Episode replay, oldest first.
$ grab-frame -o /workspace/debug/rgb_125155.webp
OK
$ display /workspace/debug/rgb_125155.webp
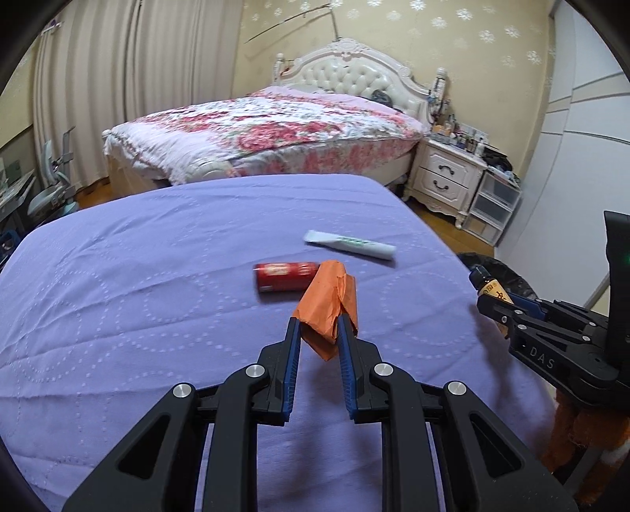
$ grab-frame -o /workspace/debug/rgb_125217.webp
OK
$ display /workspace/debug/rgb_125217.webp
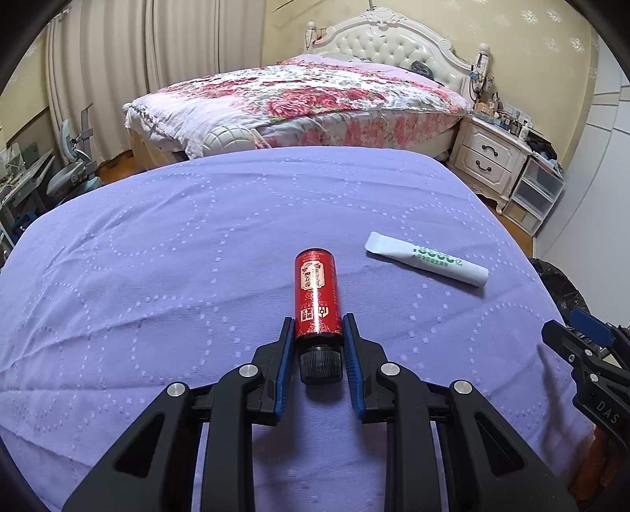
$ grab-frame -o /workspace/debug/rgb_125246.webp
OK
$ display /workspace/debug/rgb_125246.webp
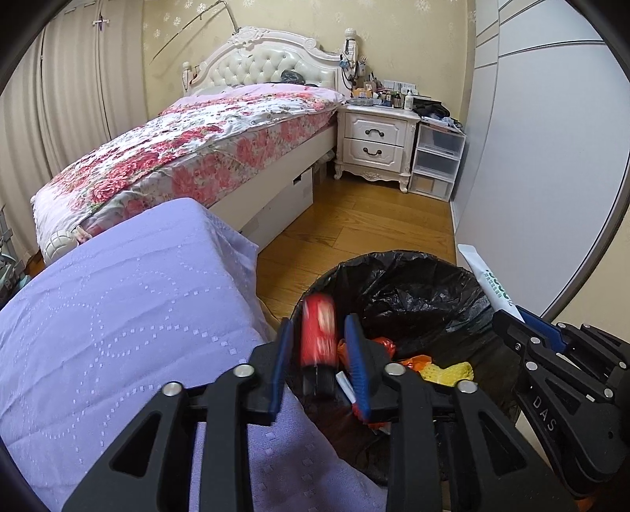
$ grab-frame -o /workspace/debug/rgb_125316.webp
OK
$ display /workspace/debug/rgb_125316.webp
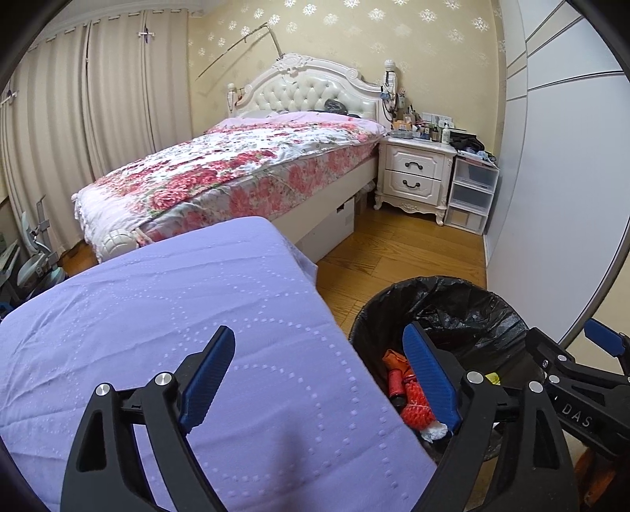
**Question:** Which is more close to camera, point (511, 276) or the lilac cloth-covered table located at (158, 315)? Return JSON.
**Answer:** {"result": "lilac cloth-covered table located at (158, 315)"}

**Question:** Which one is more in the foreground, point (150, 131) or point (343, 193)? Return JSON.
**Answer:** {"result": "point (343, 193)"}

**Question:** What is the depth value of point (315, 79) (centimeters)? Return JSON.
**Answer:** {"result_cm": 168.8}

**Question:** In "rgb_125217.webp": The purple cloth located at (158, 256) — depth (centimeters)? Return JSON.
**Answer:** {"result_cm": 15.9}

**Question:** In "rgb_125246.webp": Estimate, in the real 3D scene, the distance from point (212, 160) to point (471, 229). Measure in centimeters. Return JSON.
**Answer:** {"result_cm": 107.4}

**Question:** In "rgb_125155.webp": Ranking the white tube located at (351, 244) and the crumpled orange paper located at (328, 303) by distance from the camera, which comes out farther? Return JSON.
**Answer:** {"result": "white tube"}

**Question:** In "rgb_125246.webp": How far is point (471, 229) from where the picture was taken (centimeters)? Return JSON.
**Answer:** {"result_cm": 93.6}

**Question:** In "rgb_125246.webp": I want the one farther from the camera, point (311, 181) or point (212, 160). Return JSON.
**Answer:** {"result": "point (311, 181)"}

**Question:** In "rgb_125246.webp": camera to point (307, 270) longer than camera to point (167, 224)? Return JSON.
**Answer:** {"result": true}

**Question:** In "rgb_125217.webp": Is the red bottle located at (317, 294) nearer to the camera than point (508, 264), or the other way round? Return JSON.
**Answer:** {"result": "red bottle located at (317, 294)"}

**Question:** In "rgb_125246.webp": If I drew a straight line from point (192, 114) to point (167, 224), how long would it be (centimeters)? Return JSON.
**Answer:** {"result_cm": 139.6}

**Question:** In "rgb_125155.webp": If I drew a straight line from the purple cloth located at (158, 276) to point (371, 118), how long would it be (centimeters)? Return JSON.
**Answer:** {"result_cm": 139.1}

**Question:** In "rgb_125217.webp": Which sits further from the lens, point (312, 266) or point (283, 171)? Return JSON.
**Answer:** {"result": "point (283, 171)"}

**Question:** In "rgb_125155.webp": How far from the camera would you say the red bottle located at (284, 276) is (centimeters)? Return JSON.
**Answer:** {"result_cm": 19.0}

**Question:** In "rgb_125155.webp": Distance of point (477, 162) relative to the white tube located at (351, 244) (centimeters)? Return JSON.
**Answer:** {"result_cm": 166.7}

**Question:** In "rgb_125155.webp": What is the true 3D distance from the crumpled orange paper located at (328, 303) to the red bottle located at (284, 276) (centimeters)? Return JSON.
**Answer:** {"result_cm": 7.0}

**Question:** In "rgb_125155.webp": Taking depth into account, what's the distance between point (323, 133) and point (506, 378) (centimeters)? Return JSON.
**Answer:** {"result_cm": 82.0}

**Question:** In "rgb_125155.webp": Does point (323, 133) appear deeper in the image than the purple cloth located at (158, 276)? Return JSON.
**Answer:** {"result": true}

